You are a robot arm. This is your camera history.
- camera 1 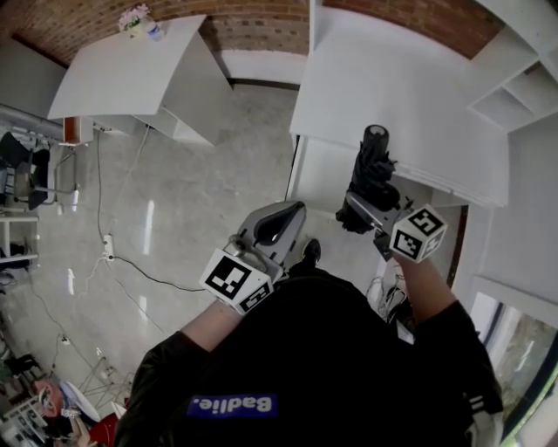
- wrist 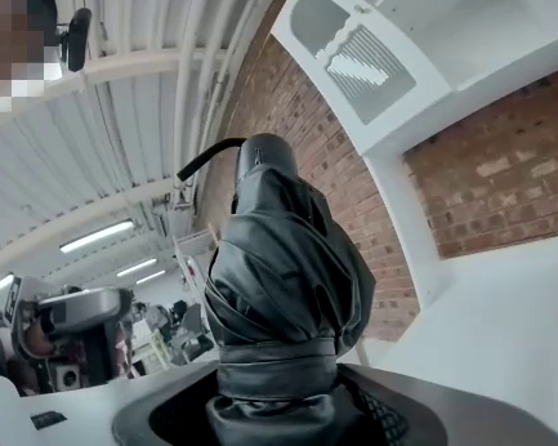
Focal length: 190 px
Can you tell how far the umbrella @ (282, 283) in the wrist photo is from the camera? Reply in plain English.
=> The depth is 7.6 centimeters.
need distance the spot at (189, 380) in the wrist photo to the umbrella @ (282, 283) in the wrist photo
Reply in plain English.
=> It comes to 6.0 centimeters.
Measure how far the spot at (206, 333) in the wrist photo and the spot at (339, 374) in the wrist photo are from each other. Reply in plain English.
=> Approximately 234.5 centimeters.
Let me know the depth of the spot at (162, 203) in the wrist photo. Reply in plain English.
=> Somewhere near 319.3 centimeters.
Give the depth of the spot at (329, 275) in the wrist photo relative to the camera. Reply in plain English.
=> Around 8.4 centimeters.
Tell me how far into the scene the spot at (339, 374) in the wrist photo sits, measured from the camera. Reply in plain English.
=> The camera is 7.3 centimeters from the spot at (339, 374) in the wrist photo.
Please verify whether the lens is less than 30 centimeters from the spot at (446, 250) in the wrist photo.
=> no
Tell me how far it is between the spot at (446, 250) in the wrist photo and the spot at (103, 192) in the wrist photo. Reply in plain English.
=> About 347.3 centimeters.
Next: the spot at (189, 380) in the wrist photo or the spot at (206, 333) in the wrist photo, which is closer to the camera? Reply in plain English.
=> The spot at (189, 380) in the wrist photo is closer to the camera.
